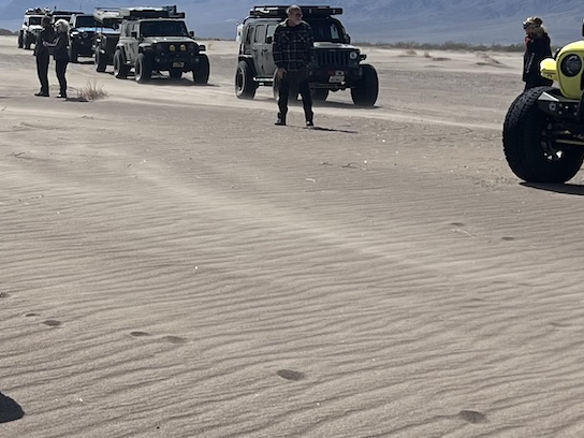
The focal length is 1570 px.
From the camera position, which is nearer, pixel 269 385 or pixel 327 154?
pixel 269 385

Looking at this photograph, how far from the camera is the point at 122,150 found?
16457 millimetres

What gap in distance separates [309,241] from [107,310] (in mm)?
2806

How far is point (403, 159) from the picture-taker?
662 inches

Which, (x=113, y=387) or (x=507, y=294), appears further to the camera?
(x=507, y=294)

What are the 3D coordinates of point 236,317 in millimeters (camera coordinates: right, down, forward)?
(-276, 487, 7827)

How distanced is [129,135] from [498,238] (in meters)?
8.37

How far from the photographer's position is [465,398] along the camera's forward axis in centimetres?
636

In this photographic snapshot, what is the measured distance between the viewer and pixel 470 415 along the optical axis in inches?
240

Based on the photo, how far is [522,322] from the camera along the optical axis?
7993mm

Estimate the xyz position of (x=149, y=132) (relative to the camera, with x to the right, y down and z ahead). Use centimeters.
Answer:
(-174, -106, 1924)

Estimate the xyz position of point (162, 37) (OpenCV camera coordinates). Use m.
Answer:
(-2.89, -4.07, 35.08)

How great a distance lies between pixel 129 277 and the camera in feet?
28.9

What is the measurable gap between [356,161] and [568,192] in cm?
288

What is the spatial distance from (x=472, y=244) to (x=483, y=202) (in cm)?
235

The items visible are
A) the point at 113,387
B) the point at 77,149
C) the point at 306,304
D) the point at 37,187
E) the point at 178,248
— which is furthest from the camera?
the point at 77,149

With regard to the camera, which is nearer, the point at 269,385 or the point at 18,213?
the point at 269,385

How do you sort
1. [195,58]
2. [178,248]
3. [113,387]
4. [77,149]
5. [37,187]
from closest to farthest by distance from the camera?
[113,387]
[178,248]
[37,187]
[77,149]
[195,58]

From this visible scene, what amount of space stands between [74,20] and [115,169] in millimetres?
34846

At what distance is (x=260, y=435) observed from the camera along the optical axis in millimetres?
5699

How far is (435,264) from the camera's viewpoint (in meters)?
9.68

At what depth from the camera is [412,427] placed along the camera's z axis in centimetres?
589

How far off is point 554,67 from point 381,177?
6.04 feet
